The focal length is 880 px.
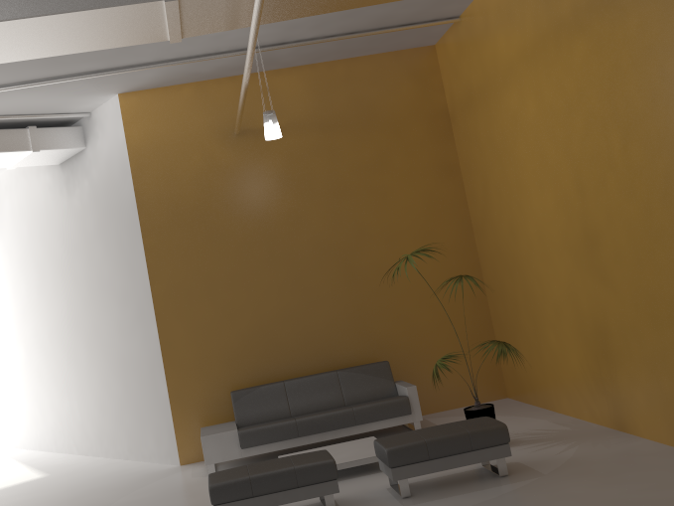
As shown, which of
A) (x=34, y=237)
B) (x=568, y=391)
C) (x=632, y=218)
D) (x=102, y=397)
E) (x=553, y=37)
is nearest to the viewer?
(x=632, y=218)

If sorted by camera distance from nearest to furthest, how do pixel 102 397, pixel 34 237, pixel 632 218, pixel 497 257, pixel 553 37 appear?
1. pixel 632 218
2. pixel 553 37
3. pixel 497 257
4. pixel 102 397
5. pixel 34 237

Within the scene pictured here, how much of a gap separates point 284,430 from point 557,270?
330cm

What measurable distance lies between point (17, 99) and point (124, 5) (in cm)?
424

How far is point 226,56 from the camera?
965cm

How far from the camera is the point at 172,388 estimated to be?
10.4m

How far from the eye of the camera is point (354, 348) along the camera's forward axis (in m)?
10.8

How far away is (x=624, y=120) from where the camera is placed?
6907 mm

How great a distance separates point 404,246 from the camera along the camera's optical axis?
431 inches

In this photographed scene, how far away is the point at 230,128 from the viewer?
1072 cm

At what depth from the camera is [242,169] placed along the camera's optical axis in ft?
35.1

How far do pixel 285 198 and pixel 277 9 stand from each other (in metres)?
3.90

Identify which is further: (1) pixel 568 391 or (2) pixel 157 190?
(2) pixel 157 190

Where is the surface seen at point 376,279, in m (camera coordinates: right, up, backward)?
(0.48, -0.32, -10.87)

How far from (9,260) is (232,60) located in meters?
6.37

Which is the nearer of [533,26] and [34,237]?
[533,26]

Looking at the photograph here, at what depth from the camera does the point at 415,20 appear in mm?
9891

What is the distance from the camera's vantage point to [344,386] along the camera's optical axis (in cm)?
1029

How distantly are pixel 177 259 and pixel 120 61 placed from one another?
2524mm

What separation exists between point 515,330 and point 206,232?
380cm

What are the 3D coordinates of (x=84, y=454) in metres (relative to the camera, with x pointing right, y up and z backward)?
(-3.61, -2.88, -12.63)

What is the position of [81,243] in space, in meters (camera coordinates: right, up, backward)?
(-3.48, 0.13, -11.88)

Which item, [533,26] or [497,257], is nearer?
[533,26]
